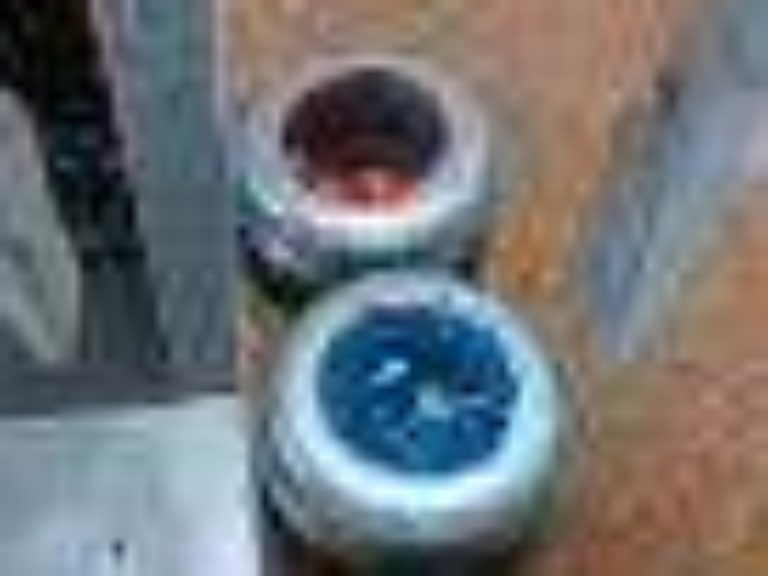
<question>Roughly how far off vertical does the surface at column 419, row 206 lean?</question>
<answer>63°</answer>
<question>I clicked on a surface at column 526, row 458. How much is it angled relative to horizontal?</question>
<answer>28°</answer>
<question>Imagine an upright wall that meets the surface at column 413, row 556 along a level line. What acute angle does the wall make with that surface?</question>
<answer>17°</answer>
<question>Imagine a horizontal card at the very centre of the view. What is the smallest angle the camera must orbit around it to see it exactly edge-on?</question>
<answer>56°</answer>
